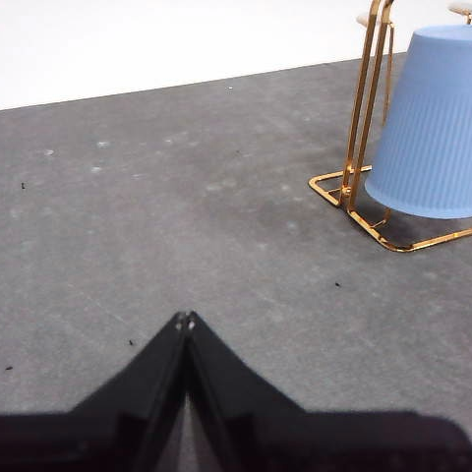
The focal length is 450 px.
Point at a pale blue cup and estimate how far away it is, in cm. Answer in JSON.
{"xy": [432, 162], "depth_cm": 28.2}
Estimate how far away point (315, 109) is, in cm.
58.8
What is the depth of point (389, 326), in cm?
27.3
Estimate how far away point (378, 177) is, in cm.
31.7
